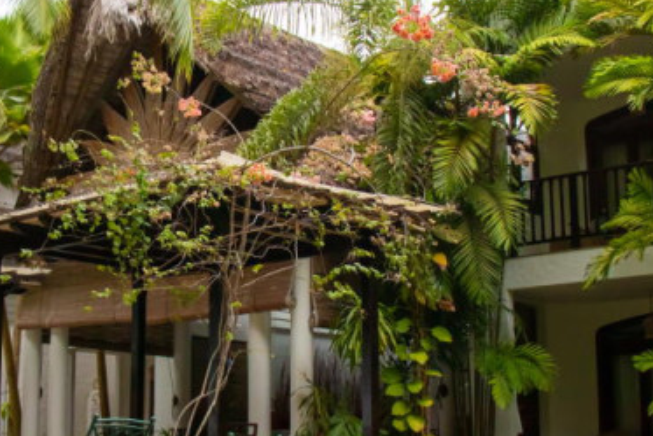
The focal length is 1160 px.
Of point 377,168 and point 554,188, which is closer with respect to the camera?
point 377,168

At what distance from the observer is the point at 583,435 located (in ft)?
47.6

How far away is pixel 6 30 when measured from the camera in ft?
61.6

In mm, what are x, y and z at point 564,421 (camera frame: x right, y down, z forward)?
(2884, 2473, 14437)

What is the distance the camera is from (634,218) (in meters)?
10.6

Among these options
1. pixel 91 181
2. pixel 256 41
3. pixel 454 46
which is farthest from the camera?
pixel 256 41

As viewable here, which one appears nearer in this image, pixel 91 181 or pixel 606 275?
pixel 91 181

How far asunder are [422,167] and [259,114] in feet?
8.77

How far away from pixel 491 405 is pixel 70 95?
20.1ft

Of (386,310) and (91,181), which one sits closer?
(91,181)

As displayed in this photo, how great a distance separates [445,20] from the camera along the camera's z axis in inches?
471

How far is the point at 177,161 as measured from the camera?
936 centimetres

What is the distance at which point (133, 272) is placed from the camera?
1057cm

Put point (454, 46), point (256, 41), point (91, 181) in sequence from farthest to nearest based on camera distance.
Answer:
1. point (256, 41)
2. point (454, 46)
3. point (91, 181)

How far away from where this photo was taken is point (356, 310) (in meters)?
11.5

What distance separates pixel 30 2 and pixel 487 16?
16.1ft

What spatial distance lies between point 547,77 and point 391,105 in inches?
107

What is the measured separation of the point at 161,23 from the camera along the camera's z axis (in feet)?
27.1

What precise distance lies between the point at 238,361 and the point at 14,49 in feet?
22.2

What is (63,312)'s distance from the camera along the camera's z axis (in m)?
14.3

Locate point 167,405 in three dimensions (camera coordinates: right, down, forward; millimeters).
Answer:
(-2326, 2737, 16860)

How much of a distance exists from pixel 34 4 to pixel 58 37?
119cm

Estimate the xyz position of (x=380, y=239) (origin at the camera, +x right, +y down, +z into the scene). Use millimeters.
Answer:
(455, 178, 9937)
